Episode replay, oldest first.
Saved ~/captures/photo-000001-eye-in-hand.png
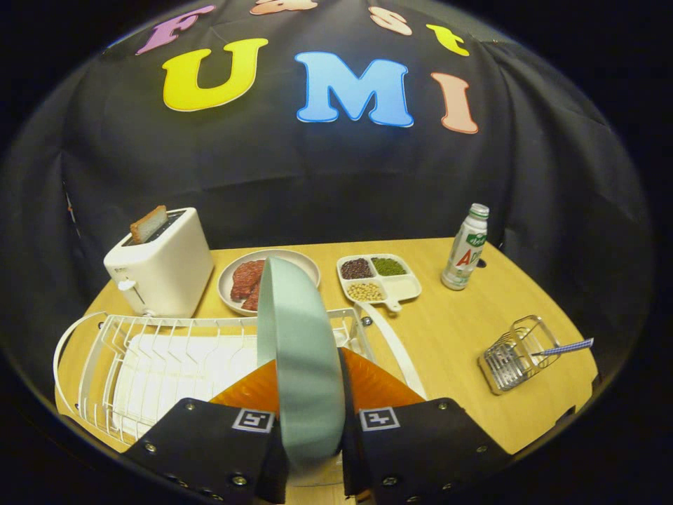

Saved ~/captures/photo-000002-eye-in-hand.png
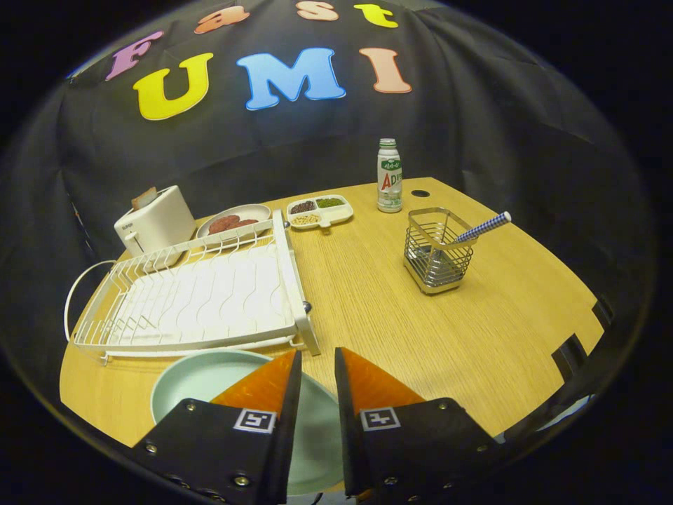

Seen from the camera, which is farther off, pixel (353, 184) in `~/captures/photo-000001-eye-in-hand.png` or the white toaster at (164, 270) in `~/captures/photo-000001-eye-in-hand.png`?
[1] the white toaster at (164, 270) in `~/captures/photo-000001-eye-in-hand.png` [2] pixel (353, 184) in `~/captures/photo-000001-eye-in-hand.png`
[2]
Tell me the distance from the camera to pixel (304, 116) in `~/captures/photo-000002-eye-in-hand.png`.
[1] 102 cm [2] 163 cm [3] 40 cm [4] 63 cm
[4]
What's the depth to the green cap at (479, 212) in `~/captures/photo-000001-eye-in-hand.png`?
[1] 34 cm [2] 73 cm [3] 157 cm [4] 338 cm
[1]
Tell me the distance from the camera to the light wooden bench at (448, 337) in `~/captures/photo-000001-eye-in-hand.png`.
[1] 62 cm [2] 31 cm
[2]
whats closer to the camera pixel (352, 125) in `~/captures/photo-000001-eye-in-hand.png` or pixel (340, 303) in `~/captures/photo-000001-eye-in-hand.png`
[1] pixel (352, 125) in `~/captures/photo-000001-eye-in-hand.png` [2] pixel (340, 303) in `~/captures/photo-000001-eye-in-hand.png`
[2]
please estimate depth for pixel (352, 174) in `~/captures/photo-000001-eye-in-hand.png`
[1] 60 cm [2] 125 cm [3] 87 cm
[1]
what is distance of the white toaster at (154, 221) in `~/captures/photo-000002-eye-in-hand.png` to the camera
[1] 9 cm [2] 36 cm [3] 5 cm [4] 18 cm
[2]
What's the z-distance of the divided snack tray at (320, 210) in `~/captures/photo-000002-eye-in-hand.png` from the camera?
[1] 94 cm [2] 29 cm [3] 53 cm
[3]
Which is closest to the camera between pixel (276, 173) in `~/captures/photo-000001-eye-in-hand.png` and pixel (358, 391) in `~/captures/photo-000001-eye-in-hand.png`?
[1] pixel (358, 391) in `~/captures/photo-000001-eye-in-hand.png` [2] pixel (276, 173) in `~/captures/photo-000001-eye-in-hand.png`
[1]
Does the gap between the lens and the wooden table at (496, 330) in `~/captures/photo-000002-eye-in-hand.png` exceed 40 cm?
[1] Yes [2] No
[2]
